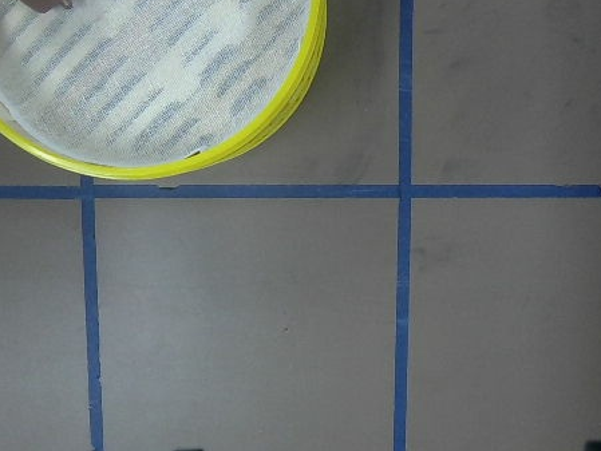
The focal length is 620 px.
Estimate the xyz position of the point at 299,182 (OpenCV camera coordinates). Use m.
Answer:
(-0.001, -0.033, 0.479)

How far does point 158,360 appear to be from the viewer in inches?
19.79

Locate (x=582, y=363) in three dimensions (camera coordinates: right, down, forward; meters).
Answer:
(0.228, 0.112, 0.484)

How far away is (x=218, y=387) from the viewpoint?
1.650 feet

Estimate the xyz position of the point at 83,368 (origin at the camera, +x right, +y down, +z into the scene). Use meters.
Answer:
(-0.172, 0.114, 0.507)

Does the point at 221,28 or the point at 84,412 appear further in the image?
the point at 84,412

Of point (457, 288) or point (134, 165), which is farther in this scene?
point (457, 288)

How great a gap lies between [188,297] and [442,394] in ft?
0.714

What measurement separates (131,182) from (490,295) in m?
0.293

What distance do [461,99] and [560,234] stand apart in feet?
0.433

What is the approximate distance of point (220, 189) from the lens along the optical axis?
483mm

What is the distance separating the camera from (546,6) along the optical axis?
452 millimetres

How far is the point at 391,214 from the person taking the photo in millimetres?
478

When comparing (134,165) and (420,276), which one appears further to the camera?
(420,276)

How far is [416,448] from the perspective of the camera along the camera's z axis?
0.500 m

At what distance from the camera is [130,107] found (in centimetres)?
39.3

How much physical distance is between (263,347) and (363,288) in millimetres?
93

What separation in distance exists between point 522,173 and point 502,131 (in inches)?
1.42

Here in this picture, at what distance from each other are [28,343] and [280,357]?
0.652 ft

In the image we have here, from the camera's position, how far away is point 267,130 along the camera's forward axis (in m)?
0.400

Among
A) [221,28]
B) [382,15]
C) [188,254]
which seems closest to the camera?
[221,28]

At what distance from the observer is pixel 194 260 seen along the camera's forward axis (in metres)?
0.491

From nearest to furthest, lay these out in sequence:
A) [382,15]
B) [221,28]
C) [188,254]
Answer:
[221,28], [382,15], [188,254]
